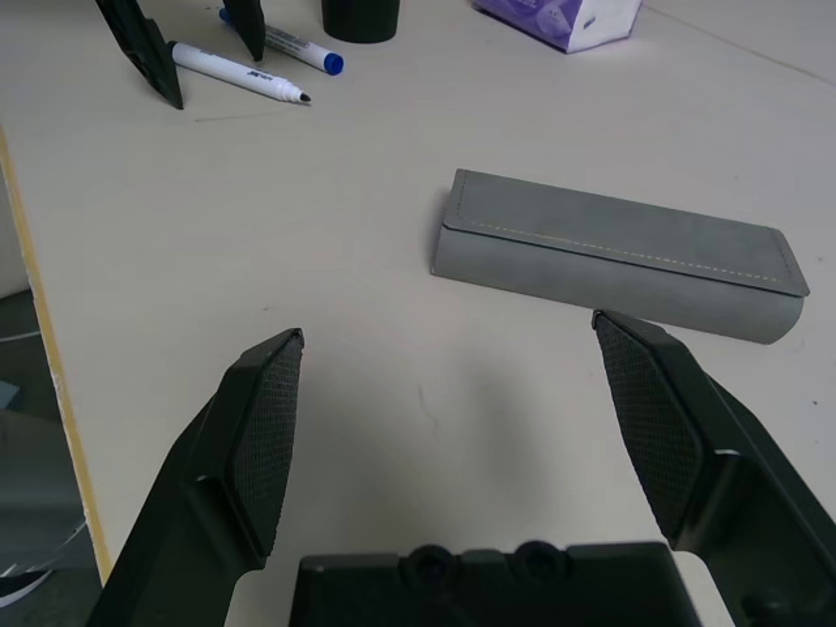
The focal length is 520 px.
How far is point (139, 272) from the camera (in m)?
0.224
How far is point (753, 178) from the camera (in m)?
0.327
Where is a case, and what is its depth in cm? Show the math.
Position in the image: (614, 255)
Edge pixels: (442, 218), (809, 294)
Span in pixels = sqrt((809 - 442)**2 + (294 - 218)**2) = 375 px
Physical span ~ 15.6 cm
Distance from the camera = focal length * physical span / span in pixels = 520 * 15.6 / 375 = 21.6 cm
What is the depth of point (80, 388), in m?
0.182
